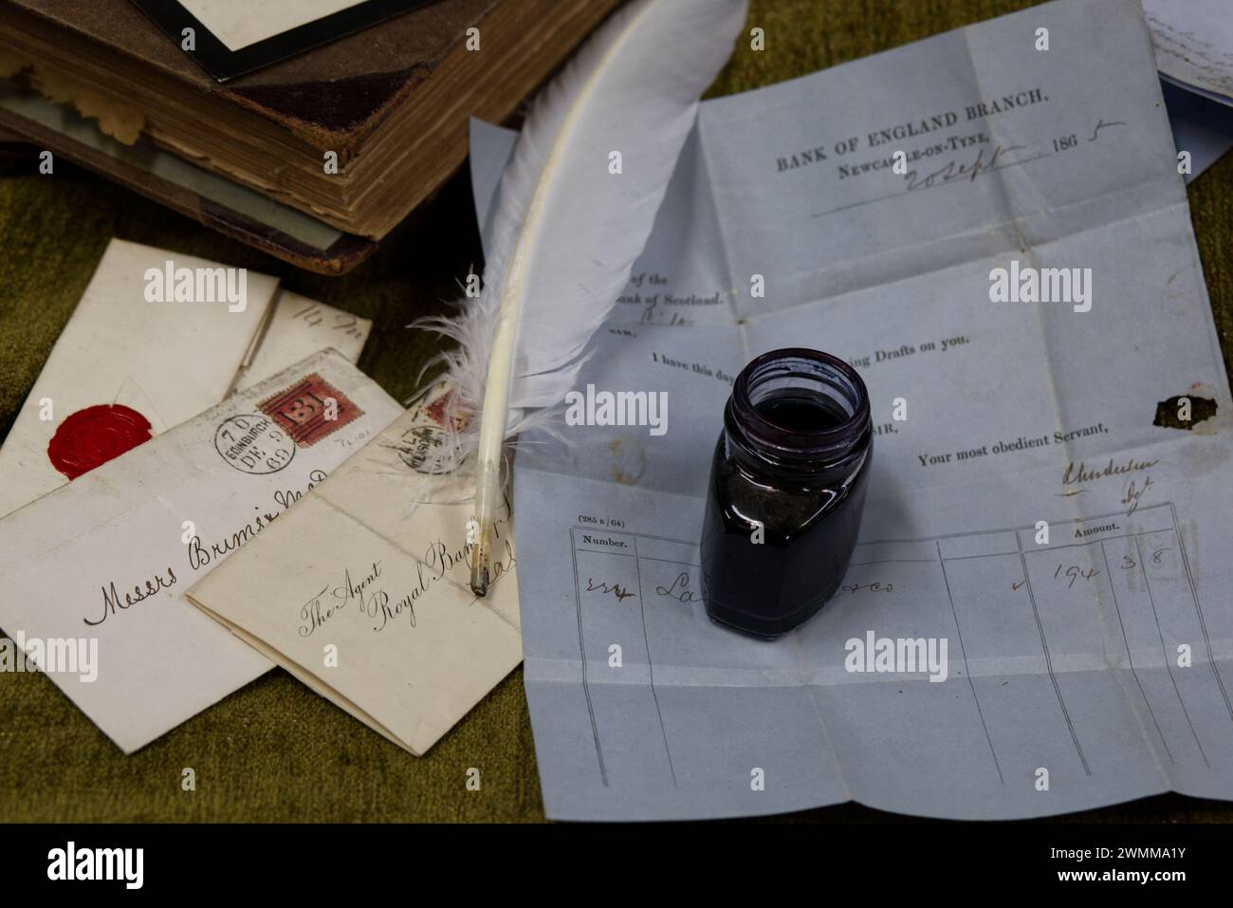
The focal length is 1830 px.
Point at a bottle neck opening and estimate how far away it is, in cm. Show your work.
Position in the image: (798, 414)
Edge pixels: (724, 411), (868, 416)
Span in pixels = √((868 − 724)² + (416 − 411)²) = 144 px
Physical span ≈ 3.7 cm
Distance from the camera = focal length × physical span / span in pixels = 1830 × 3.7 / 144 = 47.0 cm
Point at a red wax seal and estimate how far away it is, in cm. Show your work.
Position in the image: (97, 438)
Edge pixels: (47, 458), (144, 417)
Span in pixels = √((144 − 47)² + (458 − 417)²) = 105 px
Physical span ≈ 3.0 cm
Distance from the camera = focal length × physical span / span in pixels = 1830 × 3.0 / 105 = 52.3 cm
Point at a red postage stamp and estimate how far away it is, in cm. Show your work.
Position in the image: (311, 410)
Edge pixels: (262, 411), (361, 410)
Span in pixels = √((361 − 262)² + (411 − 410)²) = 99 px
Physical span ≈ 2.9 cm
Distance from the camera = focal length × physical span / span in pixels = 1830 × 2.9 / 99 = 53.6 cm
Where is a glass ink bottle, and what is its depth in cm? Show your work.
Position in the image: (785, 491)
Edge pixels: (753, 634), (815, 350)
Span in pixels = √((815 − 753)² + (634 − 350)²) = 291 px
Physical span ≈ 7.4 cm
Distance from the camera = focal length × physical span / span in pixels = 1830 × 7.4 / 291 = 46.5 cm
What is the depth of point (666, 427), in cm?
52.5
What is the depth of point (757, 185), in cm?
56.3
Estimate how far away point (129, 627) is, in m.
0.475
